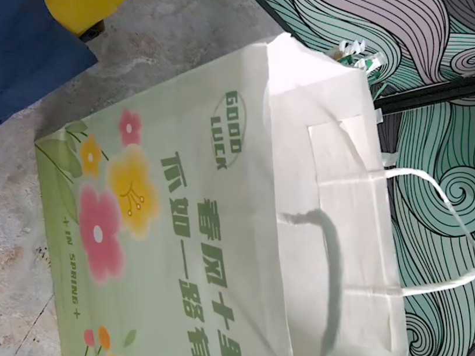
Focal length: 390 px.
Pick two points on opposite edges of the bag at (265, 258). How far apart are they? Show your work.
True size: about 31.8 cm
Endpoints: (36, 143), (404, 329)
Apparent size = sqrt((404 - 36)^2 + (329 - 143)^2) = 412 px
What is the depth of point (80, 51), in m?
0.312
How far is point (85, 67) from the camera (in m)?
0.313
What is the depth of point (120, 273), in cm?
25.9
